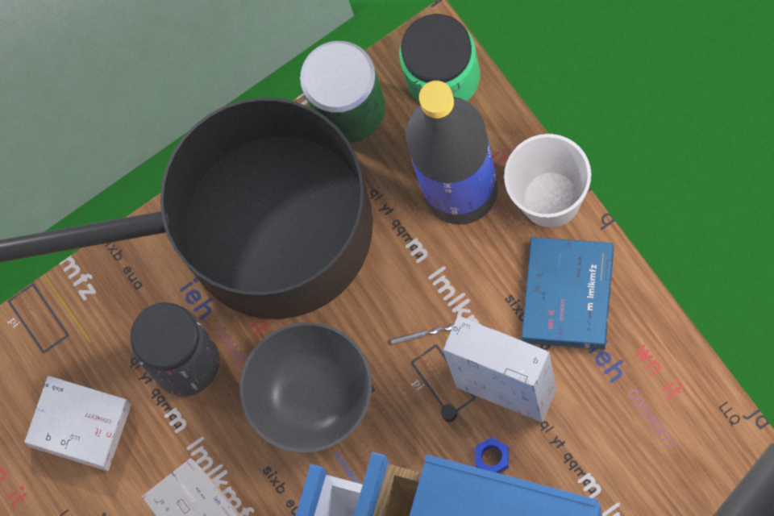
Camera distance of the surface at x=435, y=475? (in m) 2.3 m.
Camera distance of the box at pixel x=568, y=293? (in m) 2.7 m.
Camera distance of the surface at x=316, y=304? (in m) 2.7 m.
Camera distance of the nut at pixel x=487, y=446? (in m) 2.7 m.
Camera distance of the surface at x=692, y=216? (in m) 3.6 m.
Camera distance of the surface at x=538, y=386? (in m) 2.6 m.
